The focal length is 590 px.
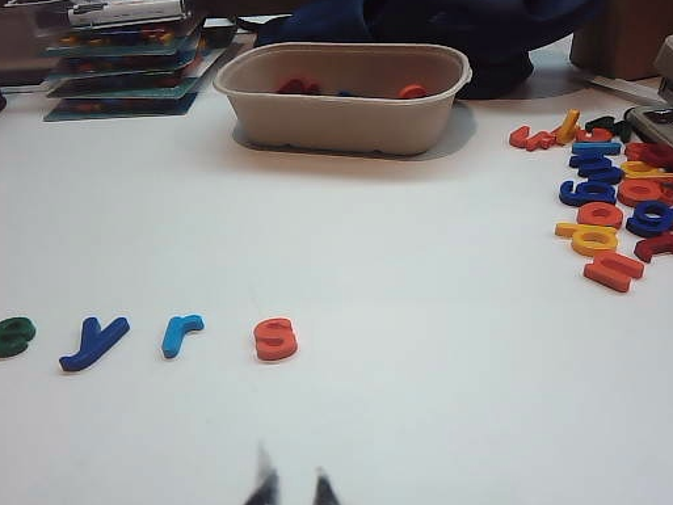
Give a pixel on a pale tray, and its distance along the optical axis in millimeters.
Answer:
(343, 99), 406 millimeters

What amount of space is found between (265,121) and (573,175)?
219mm

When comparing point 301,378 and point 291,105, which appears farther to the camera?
point 291,105

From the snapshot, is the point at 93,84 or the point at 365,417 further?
the point at 93,84

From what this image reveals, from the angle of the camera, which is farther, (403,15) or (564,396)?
(403,15)

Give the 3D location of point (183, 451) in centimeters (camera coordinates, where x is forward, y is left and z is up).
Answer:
(24.5, 6.3, -8.1)

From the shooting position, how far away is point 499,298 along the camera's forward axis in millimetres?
304

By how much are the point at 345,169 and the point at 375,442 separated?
0.753ft

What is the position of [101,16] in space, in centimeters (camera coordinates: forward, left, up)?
(55.8, 21.6, 21.8)

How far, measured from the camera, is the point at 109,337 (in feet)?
0.978

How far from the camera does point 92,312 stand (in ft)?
1.054

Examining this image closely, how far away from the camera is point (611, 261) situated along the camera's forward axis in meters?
0.313

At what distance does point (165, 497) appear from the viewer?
9.03 inches

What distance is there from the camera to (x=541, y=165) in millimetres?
407

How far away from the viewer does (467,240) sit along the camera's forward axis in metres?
0.346

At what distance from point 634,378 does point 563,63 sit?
1.265ft

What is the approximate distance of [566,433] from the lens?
23.7cm

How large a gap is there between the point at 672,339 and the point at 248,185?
27.5cm
